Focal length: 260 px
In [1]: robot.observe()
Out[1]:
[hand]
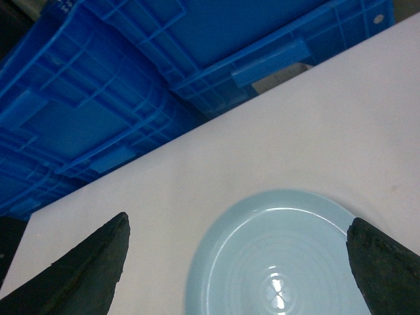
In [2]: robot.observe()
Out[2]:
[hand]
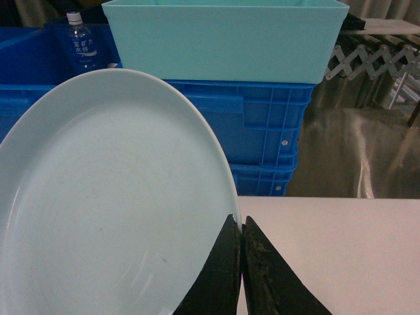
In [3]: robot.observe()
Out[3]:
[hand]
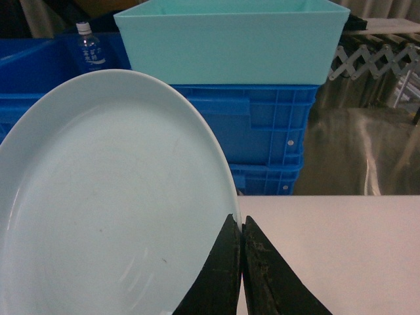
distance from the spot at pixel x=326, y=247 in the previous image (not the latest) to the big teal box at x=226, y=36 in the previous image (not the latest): 0.348 m
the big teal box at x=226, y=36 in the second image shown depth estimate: 0.350 m
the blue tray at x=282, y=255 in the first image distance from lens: 0.241 m
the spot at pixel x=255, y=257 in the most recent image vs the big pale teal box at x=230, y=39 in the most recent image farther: the big pale teal box at x=230, y=39 in the most recent image
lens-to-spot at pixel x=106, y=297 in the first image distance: 0.083 m
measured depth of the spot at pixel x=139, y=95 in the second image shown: 0.138 m
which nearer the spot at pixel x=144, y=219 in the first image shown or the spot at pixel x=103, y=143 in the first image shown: the spot at pixel x=144, y=219 in the first image shown
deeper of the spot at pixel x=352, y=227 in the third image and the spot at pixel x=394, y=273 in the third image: the spot at pixel x=352, y=227 in the third image
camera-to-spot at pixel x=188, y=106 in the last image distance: 0.114 m
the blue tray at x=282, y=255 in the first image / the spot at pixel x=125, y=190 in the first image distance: 0.299 m
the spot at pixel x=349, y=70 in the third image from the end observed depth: 0.300 m
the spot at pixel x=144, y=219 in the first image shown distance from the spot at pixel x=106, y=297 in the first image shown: 0.311 m
